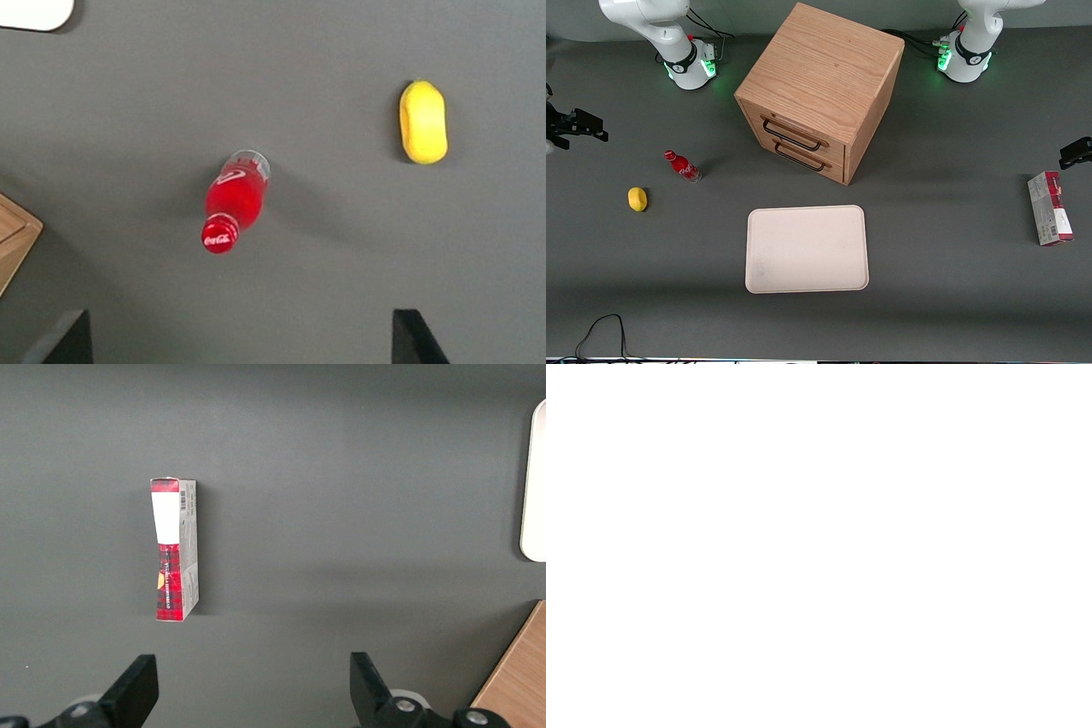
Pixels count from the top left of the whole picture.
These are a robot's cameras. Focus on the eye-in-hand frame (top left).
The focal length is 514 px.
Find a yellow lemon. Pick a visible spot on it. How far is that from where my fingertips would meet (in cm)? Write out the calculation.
Where the fingertips would meet: pixel (235, 319), depth ≈ 15.5 cm
Yellow lemon: pixel (421, 121), depth ≈ 50.2 cm
Ahead = object depth − fingertip depth = 50.2 − 15.5 = 34.7 cm
Right of the fingertips ≈ 16.0 cm
Down from the fingertips ≈ -7.5 cm
Straight-line distance = √(ahead² + right² + down²) = √(34.7² + 16.0² + (-7.5)²) = 38.9 cm
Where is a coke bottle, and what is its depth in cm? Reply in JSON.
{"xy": [236, 203], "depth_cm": 44.2}
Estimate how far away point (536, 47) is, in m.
0.52
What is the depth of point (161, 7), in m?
0.54
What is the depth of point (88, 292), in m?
0.63
